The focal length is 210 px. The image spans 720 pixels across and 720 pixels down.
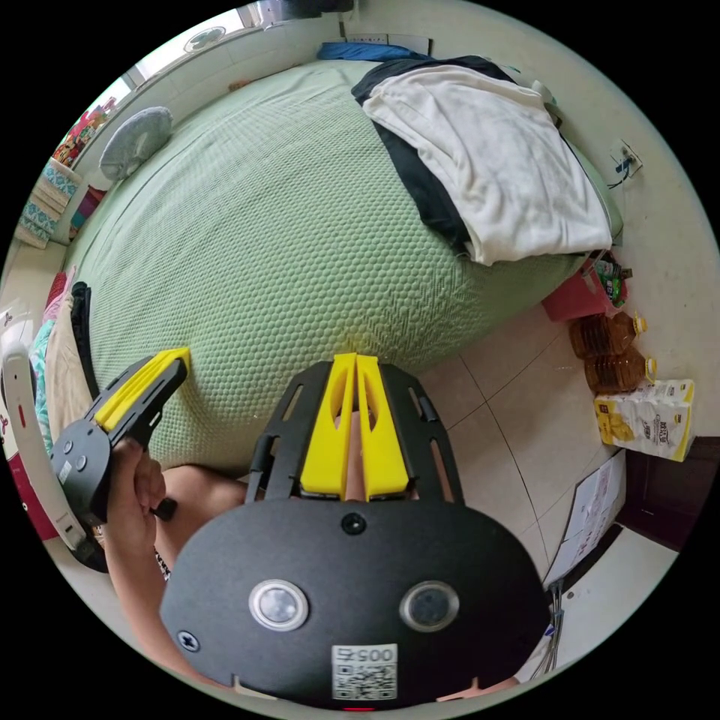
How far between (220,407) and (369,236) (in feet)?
0.705

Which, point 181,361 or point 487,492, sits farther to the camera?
point 487,492

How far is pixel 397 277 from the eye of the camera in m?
0.164

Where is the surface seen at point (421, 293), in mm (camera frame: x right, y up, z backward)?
(50, 60, -168)

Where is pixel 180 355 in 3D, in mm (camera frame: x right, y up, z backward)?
(-184, 10, -165)

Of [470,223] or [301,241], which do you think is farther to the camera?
[301,241]

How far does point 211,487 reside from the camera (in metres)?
0.199

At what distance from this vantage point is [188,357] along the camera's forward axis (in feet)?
0.576

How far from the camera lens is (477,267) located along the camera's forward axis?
16.8cm

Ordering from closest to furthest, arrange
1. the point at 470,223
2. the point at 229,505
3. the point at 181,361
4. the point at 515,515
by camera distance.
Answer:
1. the point at 470,223
2. the point at 181,361
3. the point at 229,505
4. the point at 515,515

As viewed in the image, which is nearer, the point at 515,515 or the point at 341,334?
the point at 341,334

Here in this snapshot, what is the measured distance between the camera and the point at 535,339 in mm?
599

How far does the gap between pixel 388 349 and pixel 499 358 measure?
23.98 inches

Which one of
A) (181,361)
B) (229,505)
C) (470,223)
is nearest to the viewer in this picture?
(470,223)

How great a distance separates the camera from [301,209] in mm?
168

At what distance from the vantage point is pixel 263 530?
4.0 centimetres

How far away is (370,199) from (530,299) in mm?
220

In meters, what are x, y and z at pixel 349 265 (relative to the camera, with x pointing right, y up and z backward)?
(-0.011, 0.082, -0.163)

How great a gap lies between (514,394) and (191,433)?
0.810 metres

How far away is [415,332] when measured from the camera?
17.6 centimetres

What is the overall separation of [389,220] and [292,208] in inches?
3.88

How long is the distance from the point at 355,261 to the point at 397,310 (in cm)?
5.4

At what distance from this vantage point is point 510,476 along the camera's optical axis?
22.05 inches
